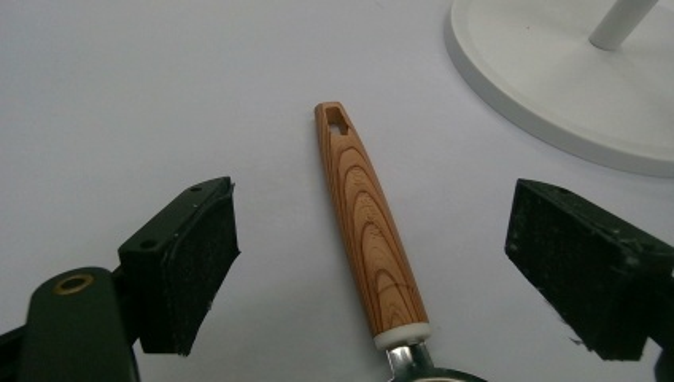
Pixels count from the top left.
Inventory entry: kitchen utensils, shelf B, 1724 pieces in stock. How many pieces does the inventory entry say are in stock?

The entry says there are 1724 pieces in stock.

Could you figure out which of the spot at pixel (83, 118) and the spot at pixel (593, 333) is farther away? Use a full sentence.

Comparing the spot at pixel (593, 333) and the spot at pixel (83, 118), the more distant object is the spot at pixel (83, 118).

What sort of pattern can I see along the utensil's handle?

The handle has a wood-grain pattern with curved, nested lines.

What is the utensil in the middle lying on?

The utensil is lying on a plain, pale surface.

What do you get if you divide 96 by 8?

Dividing 96 by 8 gives 12.

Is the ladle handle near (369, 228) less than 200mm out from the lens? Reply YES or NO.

YES

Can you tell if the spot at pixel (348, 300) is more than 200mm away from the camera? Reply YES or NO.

NO

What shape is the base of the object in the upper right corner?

The base is round, like a flat disc.

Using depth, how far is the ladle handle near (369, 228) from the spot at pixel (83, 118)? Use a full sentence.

Taking depth into account, the ladle handle near (369, 228) and the spot at pixel (83, 118) are 168mm apart.

